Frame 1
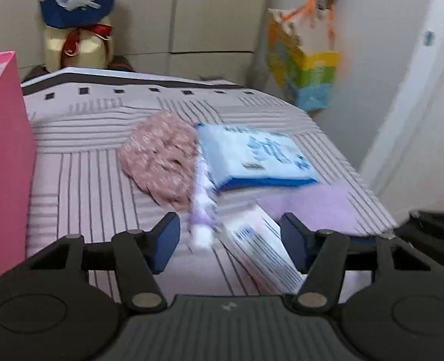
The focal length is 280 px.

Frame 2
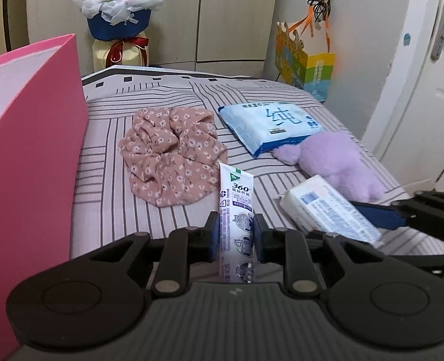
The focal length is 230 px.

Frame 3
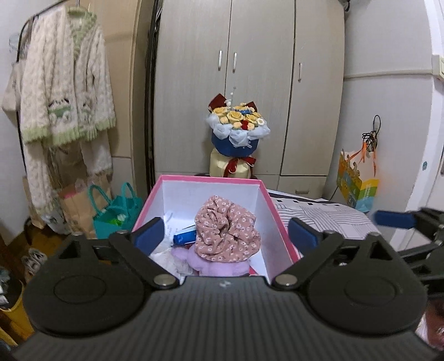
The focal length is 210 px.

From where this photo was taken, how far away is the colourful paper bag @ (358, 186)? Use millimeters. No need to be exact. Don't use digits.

Seven hundred fifty-nine millimetres.

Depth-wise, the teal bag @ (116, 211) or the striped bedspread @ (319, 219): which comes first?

The striped bedspread.

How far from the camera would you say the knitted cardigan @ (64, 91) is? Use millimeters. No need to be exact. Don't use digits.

Six hundred twenty-nine millimetres.

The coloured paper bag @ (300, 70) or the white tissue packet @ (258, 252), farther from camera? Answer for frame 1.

The coloured paper bag.

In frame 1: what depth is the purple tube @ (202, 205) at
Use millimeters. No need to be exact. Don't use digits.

Two hundred thirty-four millimetres.

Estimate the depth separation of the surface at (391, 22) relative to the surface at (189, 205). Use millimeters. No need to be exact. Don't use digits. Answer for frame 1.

Two hundred twenty-seven millimetres.

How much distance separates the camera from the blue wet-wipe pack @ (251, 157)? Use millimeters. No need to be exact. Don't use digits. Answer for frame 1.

Two hundred seventy-three millimetres.

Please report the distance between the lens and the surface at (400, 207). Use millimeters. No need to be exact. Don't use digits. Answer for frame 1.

Eight hundred eighty-eight millimetres.

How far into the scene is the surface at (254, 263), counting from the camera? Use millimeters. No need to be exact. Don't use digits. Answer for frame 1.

Two hundred five millimetres.

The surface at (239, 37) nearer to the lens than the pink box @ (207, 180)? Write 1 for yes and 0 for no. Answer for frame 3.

0

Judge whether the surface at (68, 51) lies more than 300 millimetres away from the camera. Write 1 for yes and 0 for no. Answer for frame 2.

0

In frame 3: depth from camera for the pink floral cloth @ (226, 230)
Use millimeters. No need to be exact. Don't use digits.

Two hundred eighty-seven millimetres.

